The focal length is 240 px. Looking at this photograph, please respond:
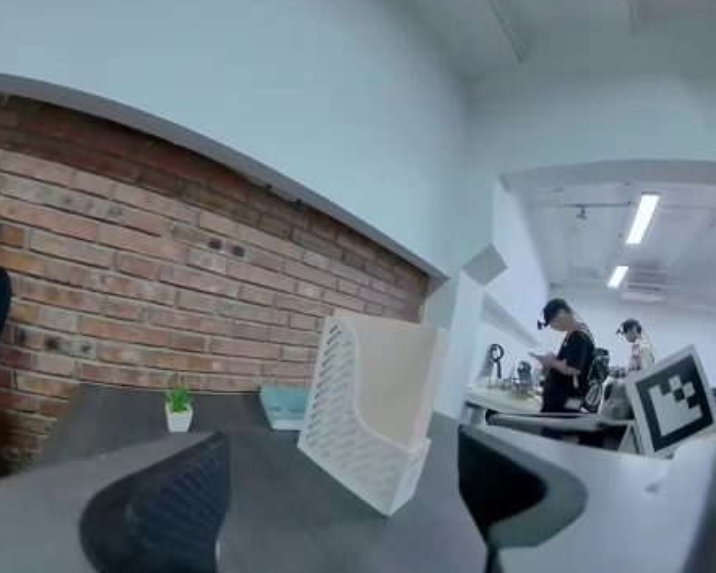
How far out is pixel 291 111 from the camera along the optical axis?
65.3cm

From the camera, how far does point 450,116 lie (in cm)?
135.7

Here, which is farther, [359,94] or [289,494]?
[359,94]

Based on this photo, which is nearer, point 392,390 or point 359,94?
point 392,390

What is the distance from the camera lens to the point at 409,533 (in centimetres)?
26.0

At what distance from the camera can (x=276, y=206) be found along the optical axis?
77.2 centimetres

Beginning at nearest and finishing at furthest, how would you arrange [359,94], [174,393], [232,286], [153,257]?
[174,393] → [153,257] → [232,286] → [359,94]

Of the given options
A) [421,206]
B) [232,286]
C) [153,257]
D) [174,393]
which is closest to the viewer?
[174,393]

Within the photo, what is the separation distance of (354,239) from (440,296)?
0.631m

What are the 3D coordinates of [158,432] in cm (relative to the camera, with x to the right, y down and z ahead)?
(-39.8, 28.0, 34.7)

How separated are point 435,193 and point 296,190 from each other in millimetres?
782

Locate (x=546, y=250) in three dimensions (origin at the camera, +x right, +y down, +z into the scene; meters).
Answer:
(3.164, -0.670, 3.587)

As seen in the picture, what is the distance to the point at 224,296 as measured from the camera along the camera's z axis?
0.664 metres

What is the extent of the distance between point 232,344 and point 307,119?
73.7 centimetres

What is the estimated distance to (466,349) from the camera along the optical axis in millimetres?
1408

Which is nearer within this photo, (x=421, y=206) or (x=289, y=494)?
(x=289, y=494)

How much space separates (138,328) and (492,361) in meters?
2.942

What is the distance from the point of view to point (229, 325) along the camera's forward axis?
673 mm

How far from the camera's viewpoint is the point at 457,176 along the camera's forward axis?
1.389 meters

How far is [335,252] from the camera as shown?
945 mm

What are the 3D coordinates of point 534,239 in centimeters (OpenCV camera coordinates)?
(267.7, -76.9, 328.6)

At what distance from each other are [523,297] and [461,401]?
80.90 inches

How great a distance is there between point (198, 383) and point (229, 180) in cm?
60.9
